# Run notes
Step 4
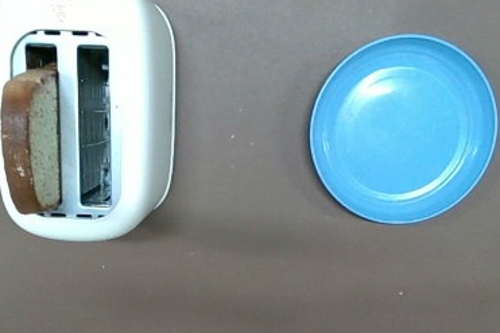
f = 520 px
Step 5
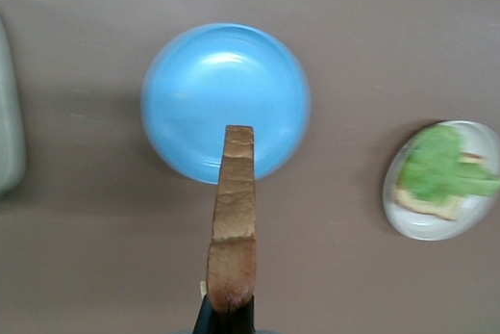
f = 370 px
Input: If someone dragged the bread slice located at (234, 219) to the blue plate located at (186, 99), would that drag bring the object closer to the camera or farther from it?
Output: farther
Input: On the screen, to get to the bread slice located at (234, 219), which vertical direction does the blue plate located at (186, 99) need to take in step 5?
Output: down
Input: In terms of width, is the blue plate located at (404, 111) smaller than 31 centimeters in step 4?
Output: Yes.
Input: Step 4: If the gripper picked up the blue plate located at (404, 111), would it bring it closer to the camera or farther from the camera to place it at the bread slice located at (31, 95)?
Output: closer
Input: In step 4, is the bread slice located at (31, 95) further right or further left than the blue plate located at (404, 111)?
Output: left
